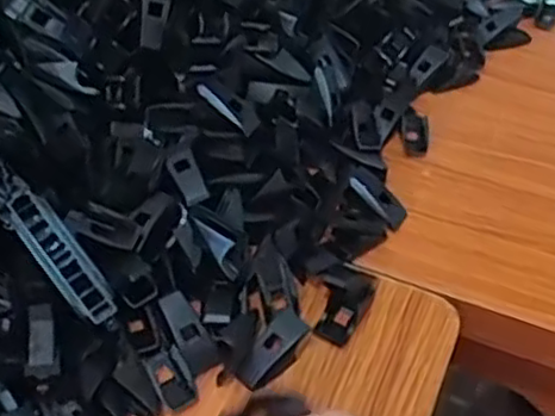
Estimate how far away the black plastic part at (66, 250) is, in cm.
37.6
